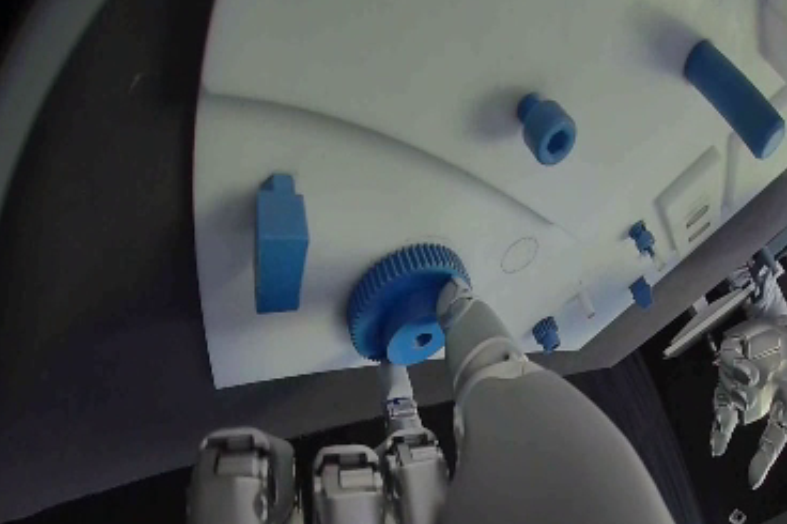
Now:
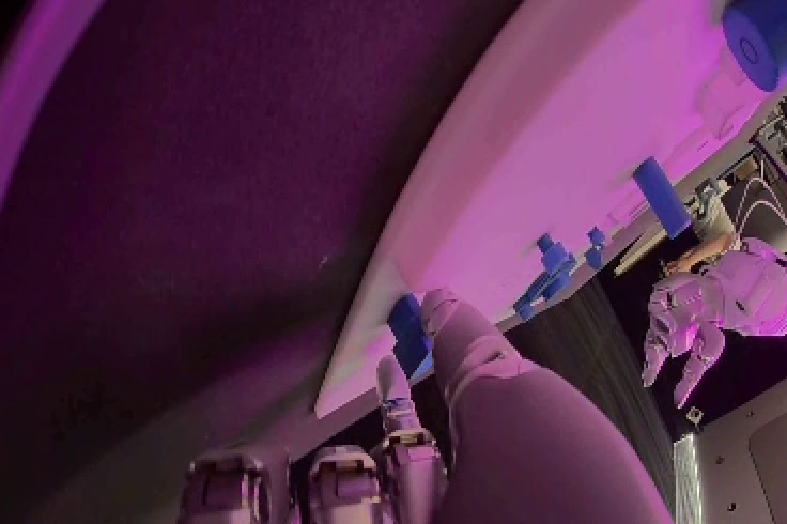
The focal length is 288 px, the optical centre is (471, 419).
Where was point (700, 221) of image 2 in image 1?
[755, 305]
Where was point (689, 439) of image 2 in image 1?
out of view
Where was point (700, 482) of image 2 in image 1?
out of view
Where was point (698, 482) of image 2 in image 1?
out of view
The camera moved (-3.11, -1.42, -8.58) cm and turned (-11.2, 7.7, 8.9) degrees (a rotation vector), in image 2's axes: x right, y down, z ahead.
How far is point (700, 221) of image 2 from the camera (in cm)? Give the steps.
Match in image 1: (755, 305)
Lens distortion: too large to triangulate
Estimated depth ≈ 112.4 cm
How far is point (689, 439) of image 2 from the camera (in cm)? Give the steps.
Match in image 1: out of view, so can't triangulate
Estimated depth ≈ 243.4 cm
